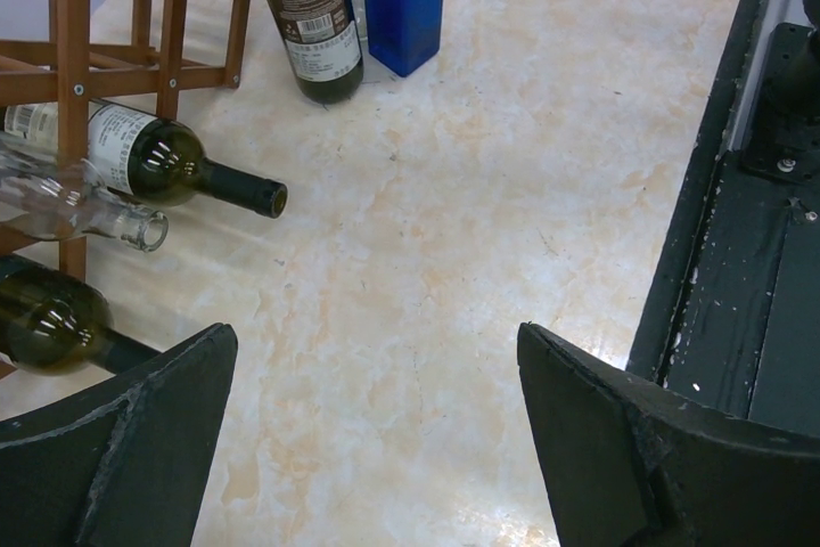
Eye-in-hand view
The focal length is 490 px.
### If the robot turned its wrist camera as little as possible so that the green wine bottle at (x=34, y=316) just slipped out of view, would it turn right or left?
[1] left
[2] right
[2]

### Suppose the green wine bottle at (x=34, y=316) were carried across to the other side of the gripper. Would the gripper then be to the left of it, as the camera sees it?
[1] yes
[2] no
[1]

